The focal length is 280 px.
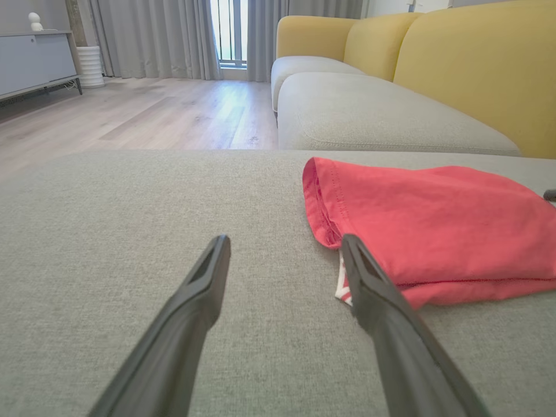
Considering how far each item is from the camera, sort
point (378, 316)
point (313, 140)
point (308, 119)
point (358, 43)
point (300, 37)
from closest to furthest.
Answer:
point (378, 316), point (313, 140), point (308, 119), point (358, 43), point (300, 37)

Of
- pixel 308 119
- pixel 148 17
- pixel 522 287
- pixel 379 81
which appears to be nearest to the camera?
pixel 522 287

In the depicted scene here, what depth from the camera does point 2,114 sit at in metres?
1.893

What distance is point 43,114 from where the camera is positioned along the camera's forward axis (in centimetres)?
191.1

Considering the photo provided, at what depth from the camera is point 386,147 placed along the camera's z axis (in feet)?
1.994

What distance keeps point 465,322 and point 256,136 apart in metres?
1.606

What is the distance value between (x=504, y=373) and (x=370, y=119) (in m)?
0.609

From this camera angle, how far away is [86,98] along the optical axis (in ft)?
7.755

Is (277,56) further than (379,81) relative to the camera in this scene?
Yes

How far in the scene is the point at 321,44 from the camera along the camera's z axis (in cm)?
246.4

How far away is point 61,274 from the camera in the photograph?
7.82 inches

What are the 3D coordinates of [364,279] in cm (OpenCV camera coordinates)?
(2.5, 2.0, 8.0)

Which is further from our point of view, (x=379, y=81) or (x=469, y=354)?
(x=379, y=81)

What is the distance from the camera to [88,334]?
0.162m

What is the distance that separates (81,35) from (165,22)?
90.6 centimetres

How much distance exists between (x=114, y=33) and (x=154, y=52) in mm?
442

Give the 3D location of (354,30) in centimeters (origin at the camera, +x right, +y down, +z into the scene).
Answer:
(60.5, -140.4, 224.3)

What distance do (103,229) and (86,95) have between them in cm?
283.1

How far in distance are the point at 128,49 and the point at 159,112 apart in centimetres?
184.6

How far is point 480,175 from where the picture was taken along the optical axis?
0.857 ft

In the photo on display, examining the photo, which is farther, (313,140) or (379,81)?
(379,81)

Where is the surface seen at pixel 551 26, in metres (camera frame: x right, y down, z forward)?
(0.649, -0.435, 0.633)

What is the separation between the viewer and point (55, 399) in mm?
134
